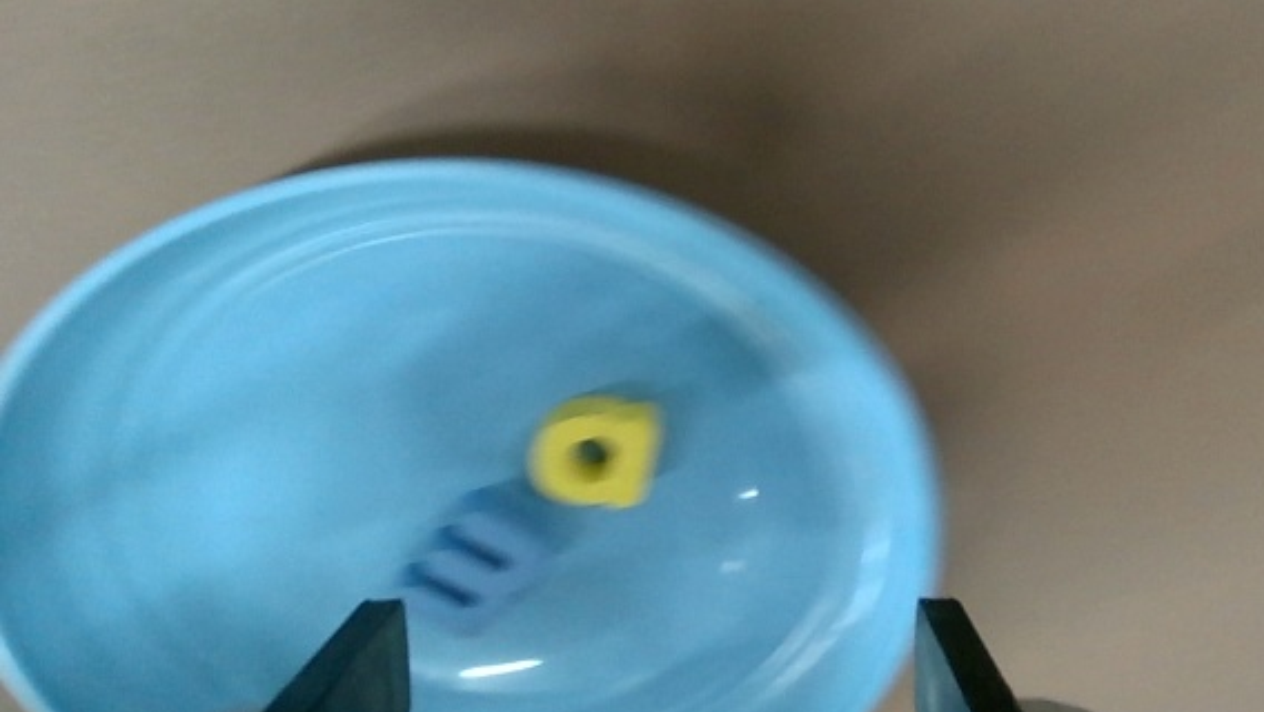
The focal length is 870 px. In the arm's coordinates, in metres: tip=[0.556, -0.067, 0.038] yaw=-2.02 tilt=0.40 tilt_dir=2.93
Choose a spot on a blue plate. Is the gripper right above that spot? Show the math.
Blue plate: at (201, 419)
Going straight down, the gripper lands at: (655, 479)
Error right in the picture ≈ -0.095 m
Error up in the picture ≈ 0.026 m
Picture right, in the arm's axes = (cos(yaw), sin(yaw)) = (cos(-2.02), sin(-2.02)) = (-0.434, -0.901)
Picture up, in the arm's axes = (-sin(yaw), cos(yaw)) = (0.901, -0.434)
Move = error right * picture right + error up * picture up = -0.095 * (-0.434, -0.901) + 0.026 * (0.901, -0.434) = (0.065, 0.074) m
New position = tip + move = (0.556, -0.067) + (0.065, 0.074) = (0.621, 0.007) m
Length of the move = sqrt(0.065^2 + 0.074^2) = 0.098 m
Lined up (within 0.02 m)? 0.098 >= 0.02, so no
